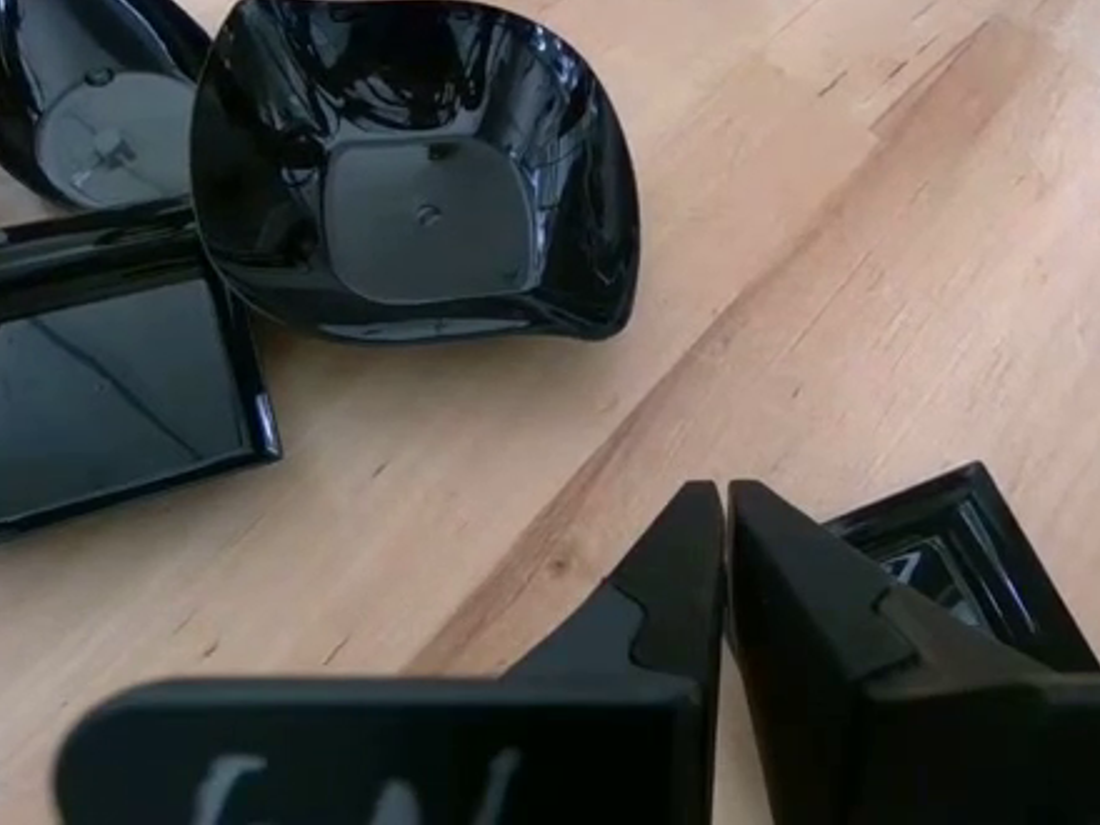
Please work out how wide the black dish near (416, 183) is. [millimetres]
86 mm.

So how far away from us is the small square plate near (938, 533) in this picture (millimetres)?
160 mm.

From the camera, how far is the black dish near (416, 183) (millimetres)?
185 mm.

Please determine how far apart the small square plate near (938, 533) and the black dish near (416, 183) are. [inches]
5.4 in.

